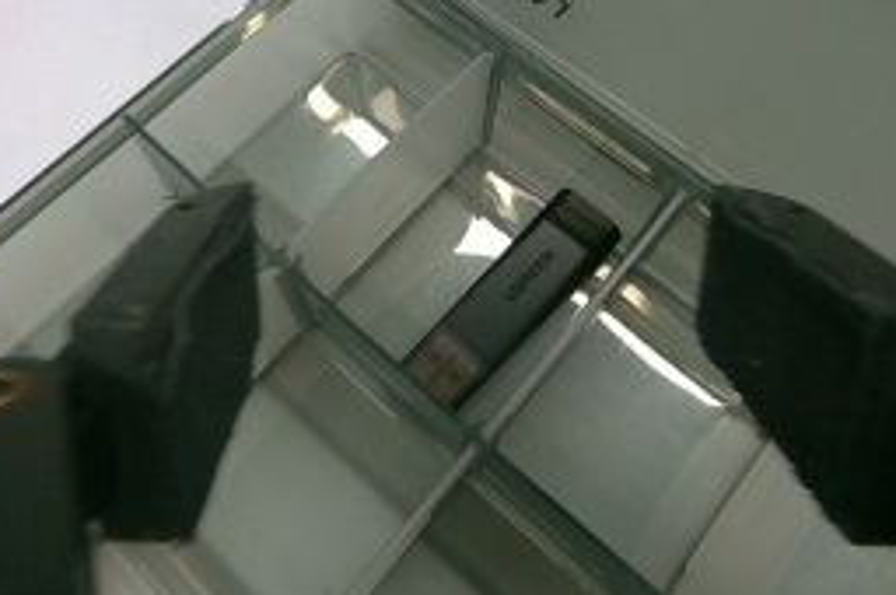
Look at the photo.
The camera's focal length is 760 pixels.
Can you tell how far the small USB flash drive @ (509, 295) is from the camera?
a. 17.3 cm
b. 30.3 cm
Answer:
a. 17.3 cm
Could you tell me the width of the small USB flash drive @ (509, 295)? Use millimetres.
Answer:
16 mm.
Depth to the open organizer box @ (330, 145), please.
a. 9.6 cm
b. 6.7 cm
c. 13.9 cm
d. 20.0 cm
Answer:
d. 20.0 cm
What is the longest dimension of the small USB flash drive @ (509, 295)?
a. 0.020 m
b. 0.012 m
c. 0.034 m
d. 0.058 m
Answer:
d. 0.058 m
